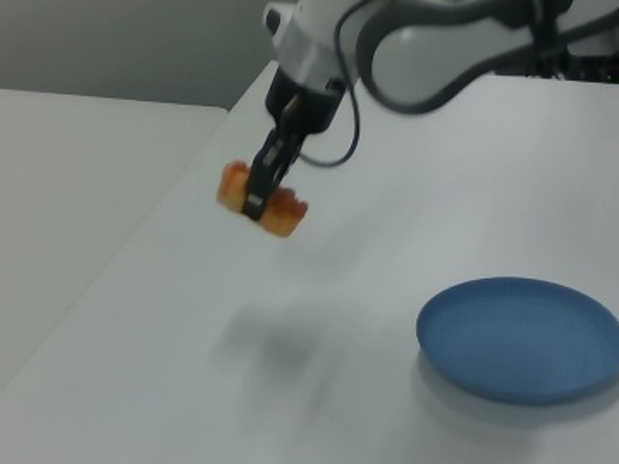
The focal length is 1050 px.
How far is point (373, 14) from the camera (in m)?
0.995
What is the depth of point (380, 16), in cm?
91.5
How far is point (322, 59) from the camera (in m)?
1.024
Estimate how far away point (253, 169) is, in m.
1.105
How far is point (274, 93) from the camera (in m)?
1.084
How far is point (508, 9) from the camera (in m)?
0.869
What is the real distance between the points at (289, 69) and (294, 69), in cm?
0.6
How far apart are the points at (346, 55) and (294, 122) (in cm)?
9.3
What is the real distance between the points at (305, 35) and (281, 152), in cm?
13.1
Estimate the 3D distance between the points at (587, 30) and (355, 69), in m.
0.243
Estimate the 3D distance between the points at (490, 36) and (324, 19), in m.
0.183
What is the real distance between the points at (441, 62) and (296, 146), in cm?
24.6
